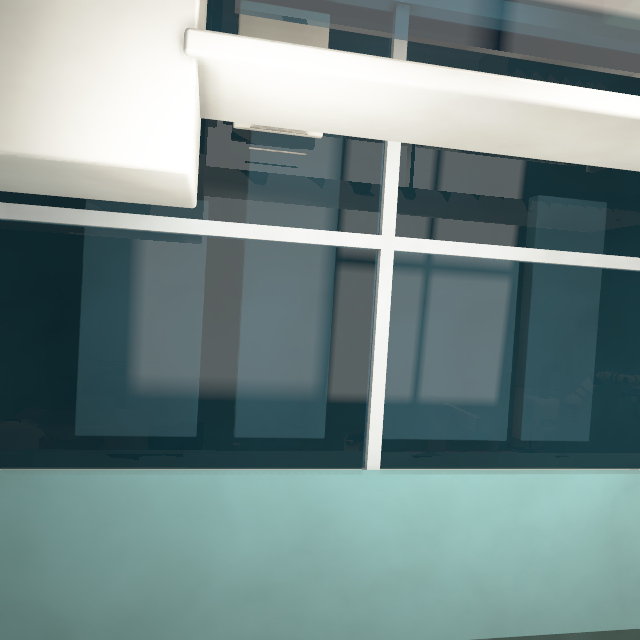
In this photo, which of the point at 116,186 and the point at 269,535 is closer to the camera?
the point at 116,186

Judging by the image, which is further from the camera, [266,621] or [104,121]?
[266,621]

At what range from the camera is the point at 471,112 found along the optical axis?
972mm

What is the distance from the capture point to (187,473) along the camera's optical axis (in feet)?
4.31

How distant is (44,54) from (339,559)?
122.2 cm

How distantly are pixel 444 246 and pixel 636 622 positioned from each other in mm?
1188

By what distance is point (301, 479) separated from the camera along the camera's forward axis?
53.38 inches

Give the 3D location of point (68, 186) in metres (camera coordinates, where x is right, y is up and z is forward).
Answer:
(-0.445, 0.236, 0.982)

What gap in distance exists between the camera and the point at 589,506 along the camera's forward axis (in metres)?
1.52

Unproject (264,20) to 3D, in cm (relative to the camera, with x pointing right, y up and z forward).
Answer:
(-13.3, 71.7, 133.1)

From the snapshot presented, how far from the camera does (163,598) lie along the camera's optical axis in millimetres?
1304

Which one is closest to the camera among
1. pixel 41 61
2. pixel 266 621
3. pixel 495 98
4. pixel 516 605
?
pixel 41 61

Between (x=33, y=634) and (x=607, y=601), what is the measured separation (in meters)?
1.47

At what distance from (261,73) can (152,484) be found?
0.92 m

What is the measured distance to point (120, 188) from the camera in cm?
97.1

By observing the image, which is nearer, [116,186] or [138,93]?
[138,93]

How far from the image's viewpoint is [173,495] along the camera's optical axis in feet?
4.26

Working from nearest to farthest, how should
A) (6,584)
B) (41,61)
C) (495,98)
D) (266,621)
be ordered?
(41,61) → (495,98) → (6,584) → (266,621)

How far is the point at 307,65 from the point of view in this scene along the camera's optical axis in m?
0.84

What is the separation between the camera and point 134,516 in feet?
4.21

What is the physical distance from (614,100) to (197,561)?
1.29 m

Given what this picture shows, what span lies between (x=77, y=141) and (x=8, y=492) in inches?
33.27

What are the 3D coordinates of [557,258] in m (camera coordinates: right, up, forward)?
(0.669, 0.173, 1.565)
